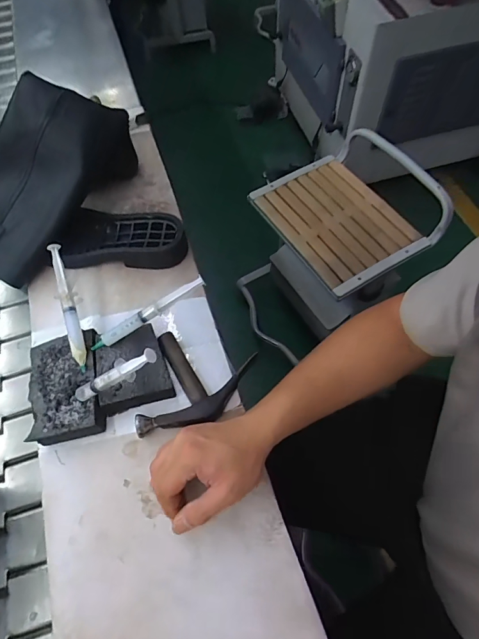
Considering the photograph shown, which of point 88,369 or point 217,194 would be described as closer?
point 88,369

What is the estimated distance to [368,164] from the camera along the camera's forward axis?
114.5cm

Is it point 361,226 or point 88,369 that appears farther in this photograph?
point 361,226

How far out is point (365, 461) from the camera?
0.55 m

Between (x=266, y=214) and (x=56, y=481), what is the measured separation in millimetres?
773

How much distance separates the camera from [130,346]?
501mm

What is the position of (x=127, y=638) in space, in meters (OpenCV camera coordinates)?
(-0.110, 0.313, 0.386)

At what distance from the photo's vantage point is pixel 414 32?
3.663 feet

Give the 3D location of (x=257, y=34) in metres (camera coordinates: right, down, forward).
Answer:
(0.100, -1.560, 2.151)

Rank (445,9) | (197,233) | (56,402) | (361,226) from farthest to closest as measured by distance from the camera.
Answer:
1. (197,233)
2. (445,9)
3. (361,226)
4. (56,402)

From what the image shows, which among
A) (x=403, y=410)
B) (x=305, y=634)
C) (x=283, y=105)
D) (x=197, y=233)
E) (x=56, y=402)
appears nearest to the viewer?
(x=305, y=634)

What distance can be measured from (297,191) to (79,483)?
2.774 ft

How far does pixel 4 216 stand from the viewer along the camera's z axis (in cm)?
58.3

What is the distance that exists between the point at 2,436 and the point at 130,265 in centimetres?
29.5

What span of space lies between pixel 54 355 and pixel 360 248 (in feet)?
2.36

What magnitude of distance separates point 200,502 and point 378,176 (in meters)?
1.11

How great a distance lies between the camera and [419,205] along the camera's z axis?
4.470ft

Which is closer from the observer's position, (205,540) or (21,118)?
(205,540)

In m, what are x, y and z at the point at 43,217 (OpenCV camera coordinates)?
(-0.278, -0.145, 0.557)

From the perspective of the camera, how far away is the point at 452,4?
108.4 cm

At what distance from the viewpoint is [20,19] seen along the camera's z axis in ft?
3.48

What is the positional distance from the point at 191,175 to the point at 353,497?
154.4 cm

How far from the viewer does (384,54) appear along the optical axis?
1163 millimetres
